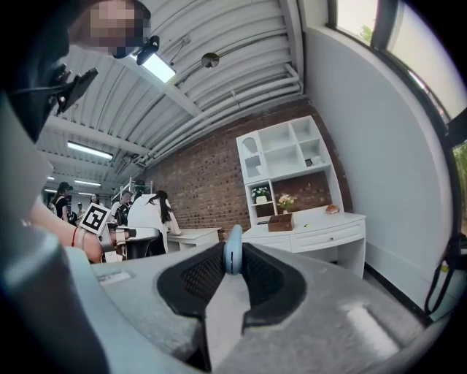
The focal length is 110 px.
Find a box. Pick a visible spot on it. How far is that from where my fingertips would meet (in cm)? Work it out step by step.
Where the fingertips would meet: at (227, 238), depth ≈ 10.7 cm
Box: at (279, 222), depth ≈ 82.1 cm
Forward = object depth − fingertip depth = 82.1 − 10.7 = 71.4 cm
Right of the fingertips ≈ 36.8 cm
Down from the fingertips ≈ 23.2 cm
Total distance = √(forward² + right² + down²) = √(71.4² + 36.8² + 23.2²) = 83.6 cm
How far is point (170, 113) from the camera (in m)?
1.747
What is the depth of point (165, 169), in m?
2.496
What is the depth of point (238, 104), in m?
1.513
